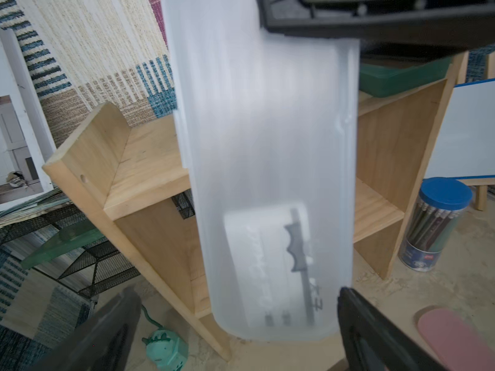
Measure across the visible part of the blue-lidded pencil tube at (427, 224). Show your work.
True size ≈ 20.8 cm
Endpoints: (406, 264), (453, 179)
Size in the image = √((453 - 406)² + (264 - 179)²) = 97 px
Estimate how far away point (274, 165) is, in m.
0.092
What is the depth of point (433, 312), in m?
0.412
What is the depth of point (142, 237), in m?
0.236
